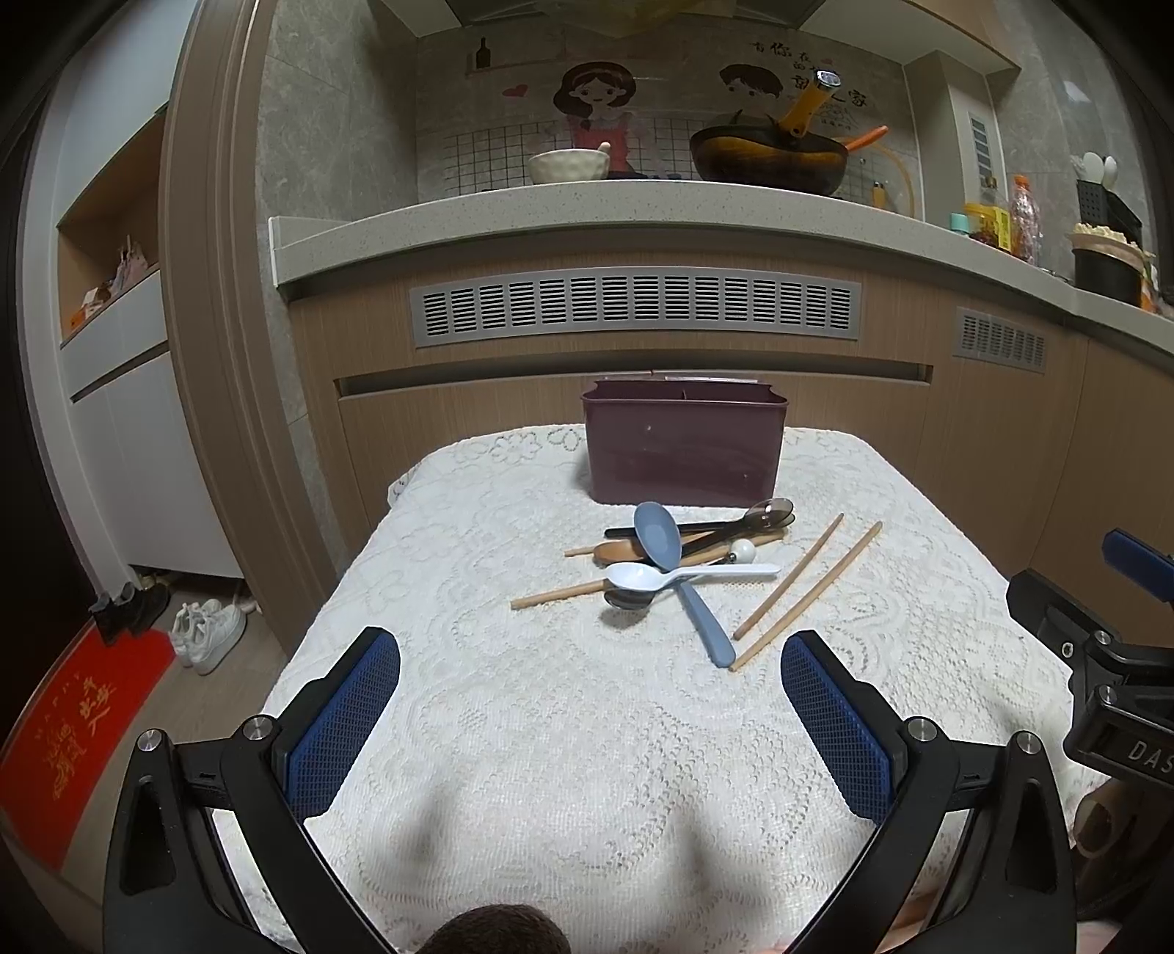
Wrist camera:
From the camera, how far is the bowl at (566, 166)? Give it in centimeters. 48.5 cm
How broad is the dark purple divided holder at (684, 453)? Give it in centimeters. 18.1 cm
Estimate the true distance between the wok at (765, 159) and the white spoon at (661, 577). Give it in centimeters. 68.9 cm
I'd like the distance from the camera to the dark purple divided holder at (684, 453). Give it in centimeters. 40.3 cm
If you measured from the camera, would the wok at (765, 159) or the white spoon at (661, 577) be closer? the white spoon
